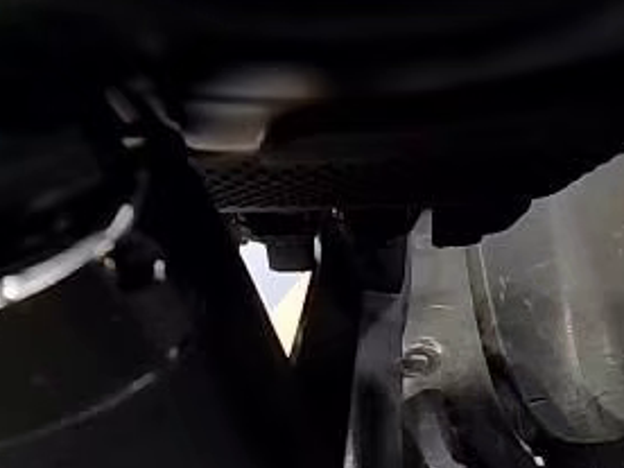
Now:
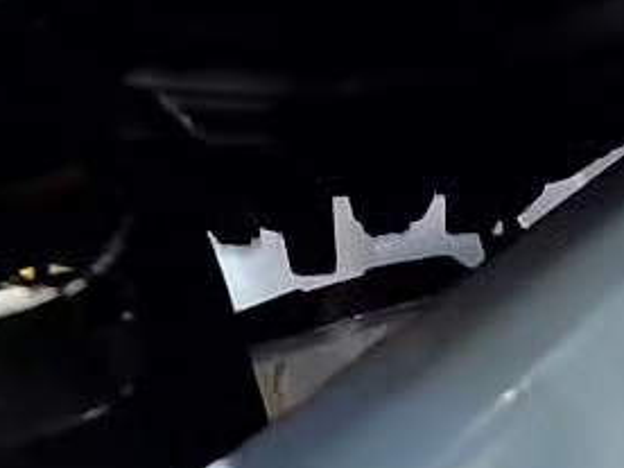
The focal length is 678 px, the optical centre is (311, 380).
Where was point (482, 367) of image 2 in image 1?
moved
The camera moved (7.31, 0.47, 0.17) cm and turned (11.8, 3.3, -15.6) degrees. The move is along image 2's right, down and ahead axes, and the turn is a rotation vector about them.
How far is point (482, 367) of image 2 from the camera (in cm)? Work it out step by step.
Same point in image 1: it moved, so can't triangulate
Depth by eye ~ 6.5 cm
